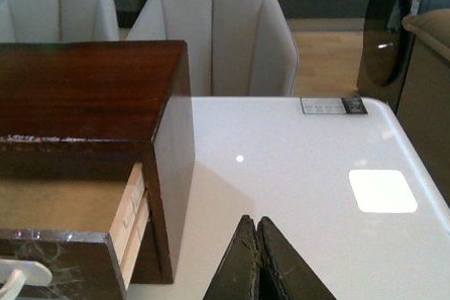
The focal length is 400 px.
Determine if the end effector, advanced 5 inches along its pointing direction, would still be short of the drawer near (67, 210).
Yep.
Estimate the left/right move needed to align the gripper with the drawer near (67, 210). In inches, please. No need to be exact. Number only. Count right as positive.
-7
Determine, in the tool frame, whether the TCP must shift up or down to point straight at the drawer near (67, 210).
down
